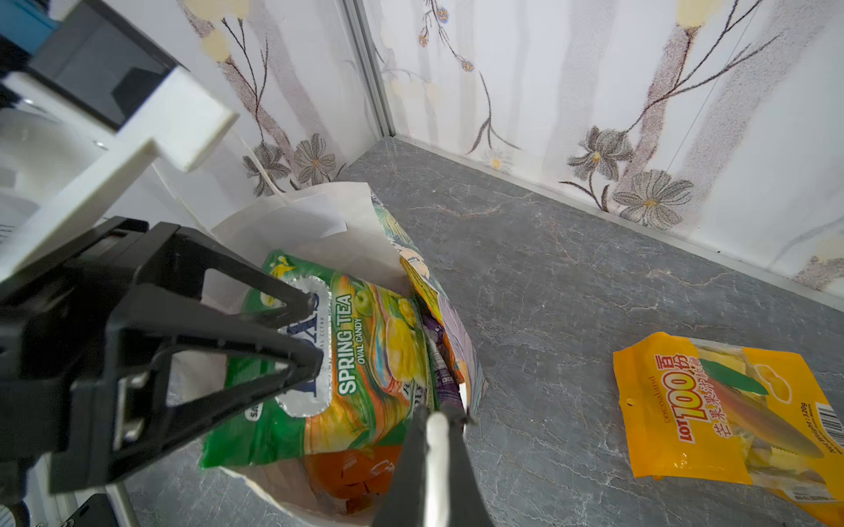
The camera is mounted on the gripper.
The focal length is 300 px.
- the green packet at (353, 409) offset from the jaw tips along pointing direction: 63mm
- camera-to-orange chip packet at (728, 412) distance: 267mm
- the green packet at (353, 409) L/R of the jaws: Left
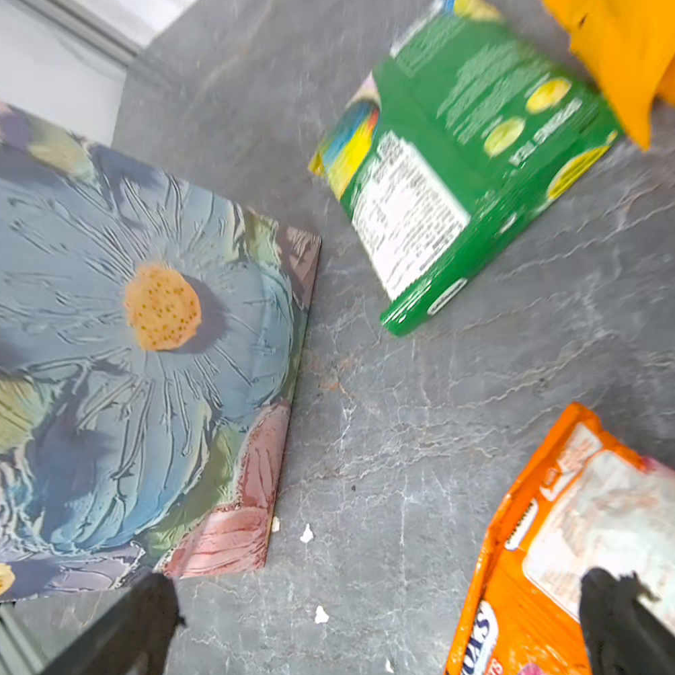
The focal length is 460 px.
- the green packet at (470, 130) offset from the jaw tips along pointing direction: 170mm
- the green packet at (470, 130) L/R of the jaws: Right
